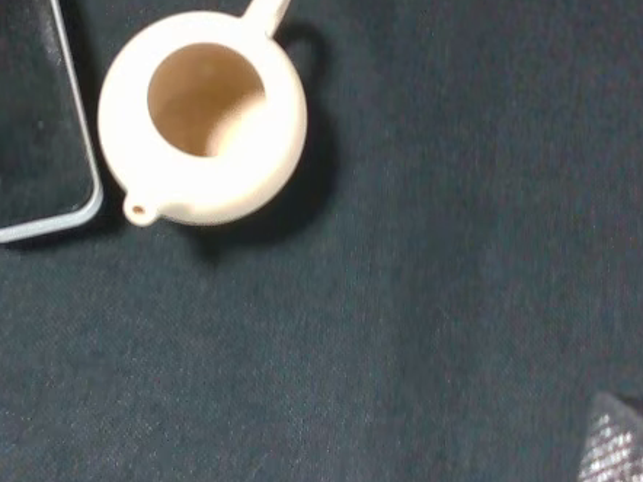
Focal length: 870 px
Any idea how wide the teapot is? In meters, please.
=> 0.085 m
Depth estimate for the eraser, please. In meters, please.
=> 0.373 m
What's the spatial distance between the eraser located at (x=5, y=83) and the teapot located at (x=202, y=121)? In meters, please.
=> 0.087 m
